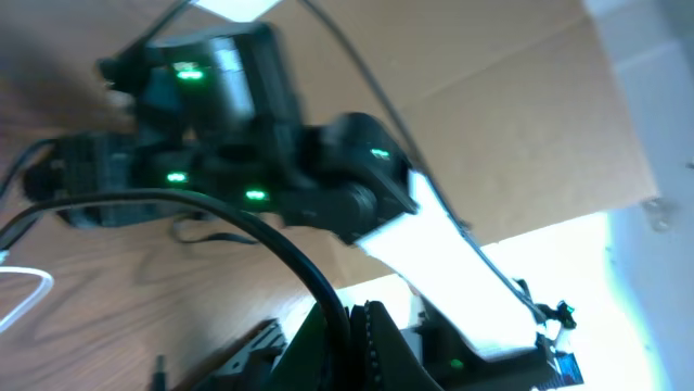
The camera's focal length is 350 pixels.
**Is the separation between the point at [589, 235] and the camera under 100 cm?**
No

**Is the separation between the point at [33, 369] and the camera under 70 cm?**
Yes

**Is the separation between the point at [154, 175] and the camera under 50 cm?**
Yes

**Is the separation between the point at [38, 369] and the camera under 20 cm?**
No

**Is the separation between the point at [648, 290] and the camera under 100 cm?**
No

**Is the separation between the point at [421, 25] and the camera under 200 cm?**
Yes

